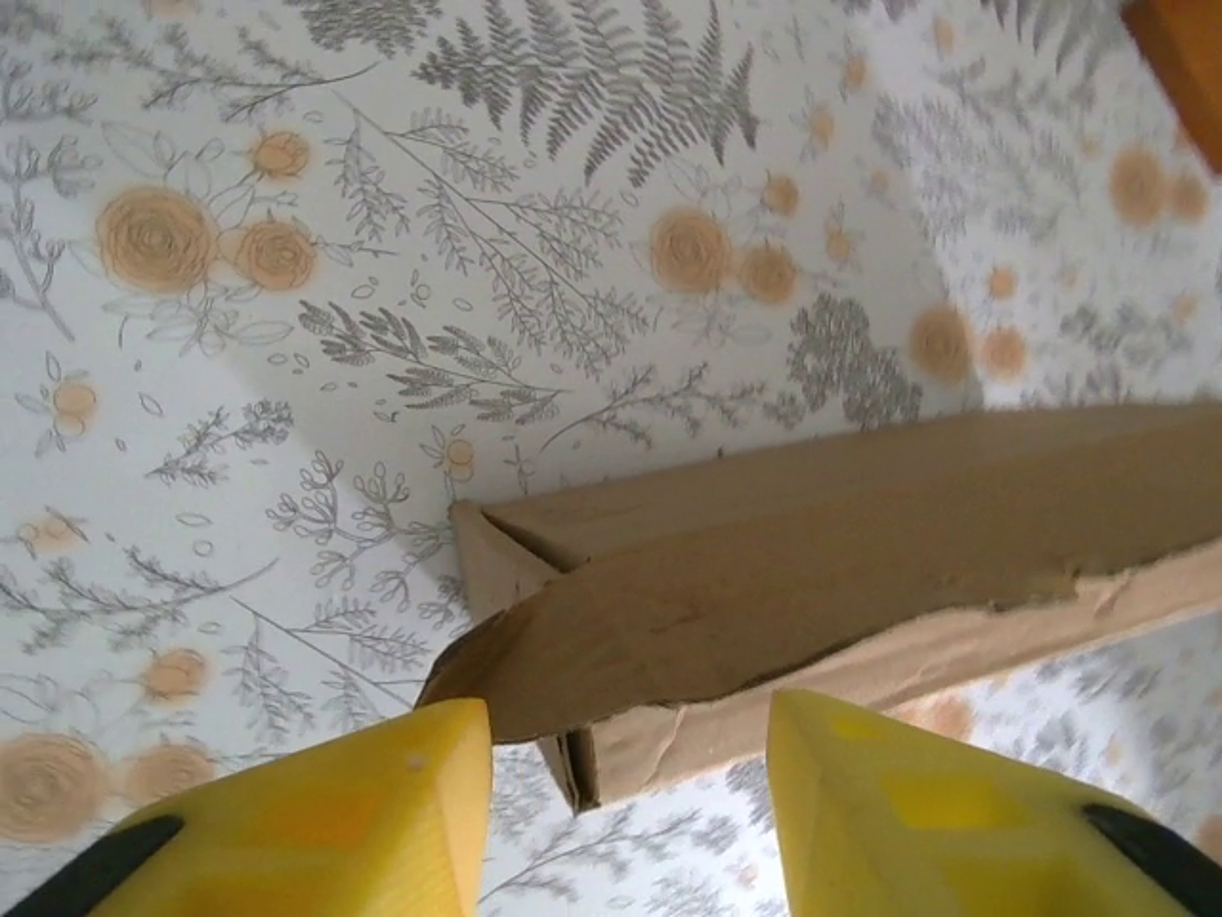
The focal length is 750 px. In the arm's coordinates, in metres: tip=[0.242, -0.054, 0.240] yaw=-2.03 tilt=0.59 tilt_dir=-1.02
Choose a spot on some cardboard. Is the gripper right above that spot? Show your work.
Cardboard: at (884, 568)
Where the gripper would land: (568, 675)
Error right in the picture ~ 0.068 m
Error up in the picture ~ 0.014 m
Picture right, in the arm's axes = (cos(yaw), sin(yaw)) = (cos(-2.03), sin(-2.03)) = (-0.443, -0.896)
Picture up, in the arm's axes = (-sin(yaw), cos(yaw)) = (0.896, -0.443)
Move = error right * picture right + error up * picture up = 0.068 * (-0.443, -0.896) + 0.014 * (0.896, -0.443) = (-0.018, -0.067) m
Target = tip + move = (0.242, -0.054) + (-0.018, -0.067) = (0.224, -0.121) m
Distance to move = sqrt((-0.018)**2 + (-0.067)**2) = 0.069 m
Lined up (within 0.02 m)? 0.069 >= 0.02, so no
